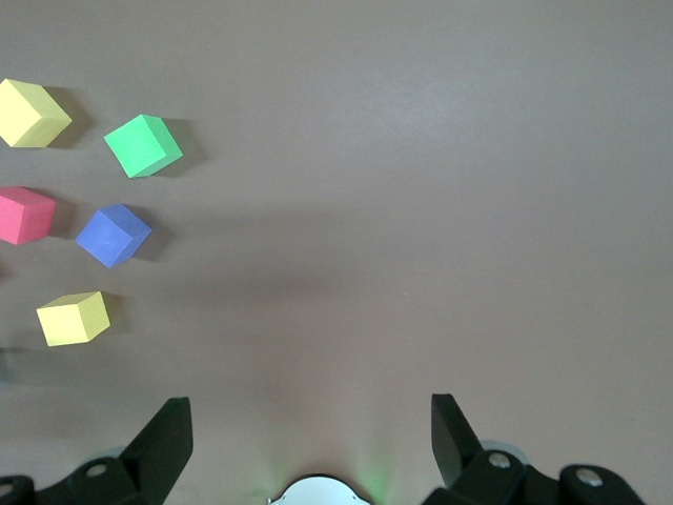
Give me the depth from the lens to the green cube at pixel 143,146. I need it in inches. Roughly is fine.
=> 21 inches
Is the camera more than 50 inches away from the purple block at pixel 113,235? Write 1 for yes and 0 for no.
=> 0
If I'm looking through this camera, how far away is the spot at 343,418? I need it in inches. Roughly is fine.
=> 27 inches
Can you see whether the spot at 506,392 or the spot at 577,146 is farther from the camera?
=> The spot at 506,392
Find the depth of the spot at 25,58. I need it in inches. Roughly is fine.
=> 22 inches
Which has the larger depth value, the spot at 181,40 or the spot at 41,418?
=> The spot at 41,418
